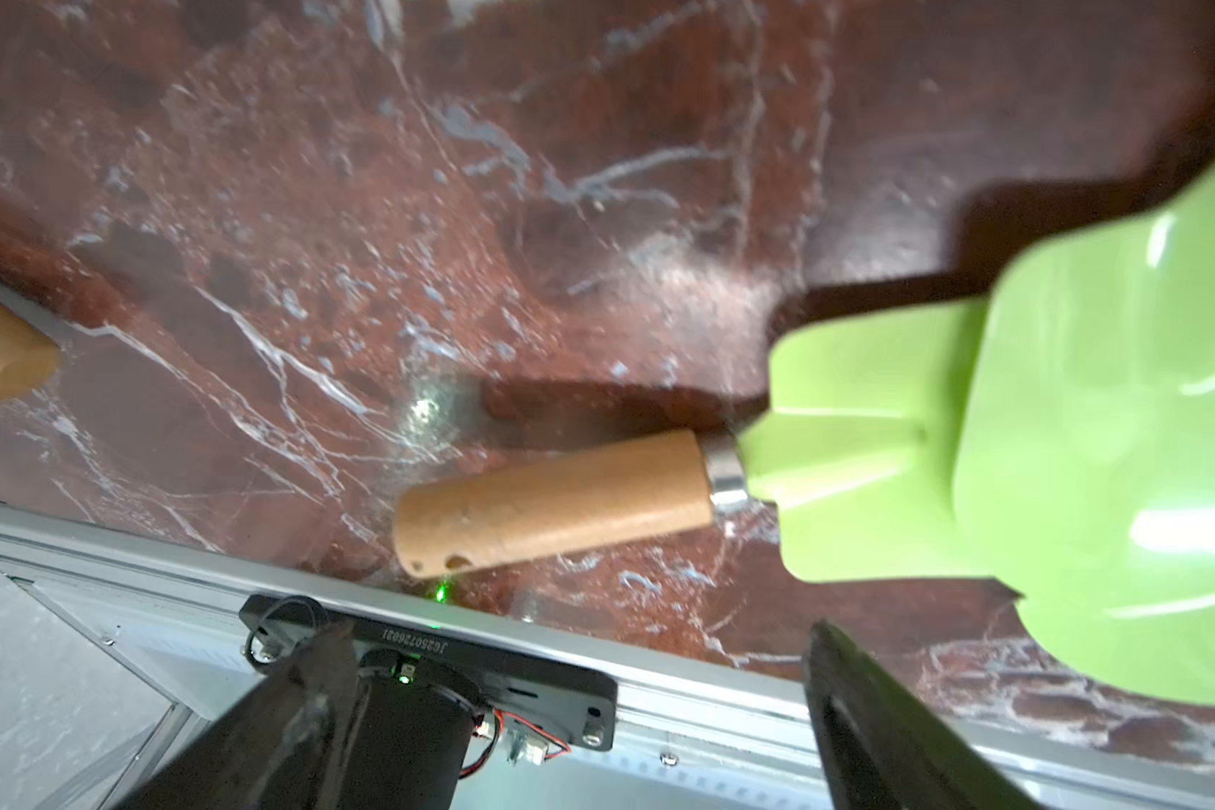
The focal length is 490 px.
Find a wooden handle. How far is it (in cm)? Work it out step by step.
Position in the image: (629, 490)
Edge pixels: (393, 535), (705, 475)
Size in pixels = √((705 - 393)² + (535 - 475)²) = 318 px
Actual size ≈ 7.8 cm
Distance from the camera = focal length × actual size / size in pixels = 490 × 7.8 / 318 = 12.0 cm
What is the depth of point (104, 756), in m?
0.41
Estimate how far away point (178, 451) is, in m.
0.19
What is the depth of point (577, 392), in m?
0.13
